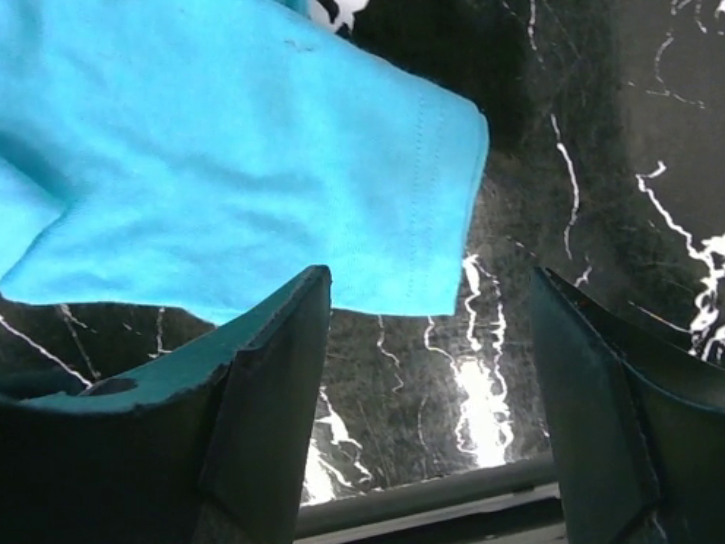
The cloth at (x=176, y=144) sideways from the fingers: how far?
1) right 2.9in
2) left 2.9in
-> 2
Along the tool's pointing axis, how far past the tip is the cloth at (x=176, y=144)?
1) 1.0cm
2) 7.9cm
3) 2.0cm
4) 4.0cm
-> 4
